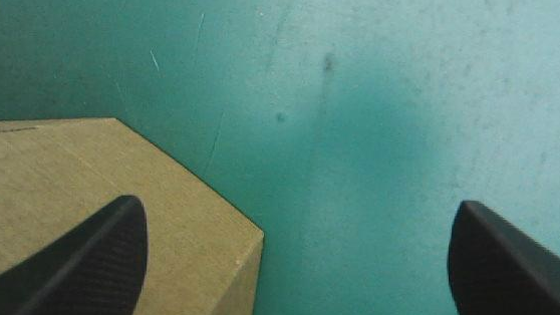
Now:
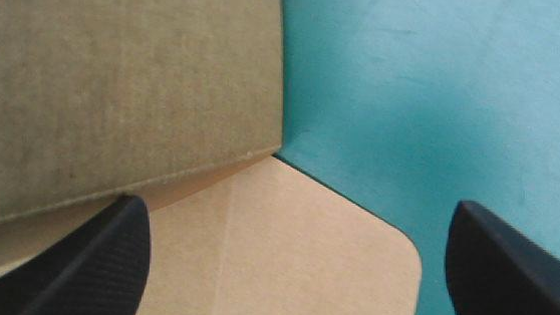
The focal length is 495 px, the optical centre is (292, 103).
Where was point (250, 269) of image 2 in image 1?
out of view
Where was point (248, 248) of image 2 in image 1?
out of view
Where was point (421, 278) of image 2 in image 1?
out of view
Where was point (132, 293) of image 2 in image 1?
on the gripper
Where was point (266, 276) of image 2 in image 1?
out of view
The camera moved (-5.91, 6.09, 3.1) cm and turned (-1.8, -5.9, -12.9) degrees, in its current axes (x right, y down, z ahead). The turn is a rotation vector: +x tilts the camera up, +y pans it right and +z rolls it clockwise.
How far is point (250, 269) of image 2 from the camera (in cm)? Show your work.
In image 1: out of view, so can't triangulate
Depth by eye: about 24.9 cm
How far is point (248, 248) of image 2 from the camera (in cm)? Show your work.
In image 1: out of view, so can't triangulate
Depth by eye: about 24.9 cm
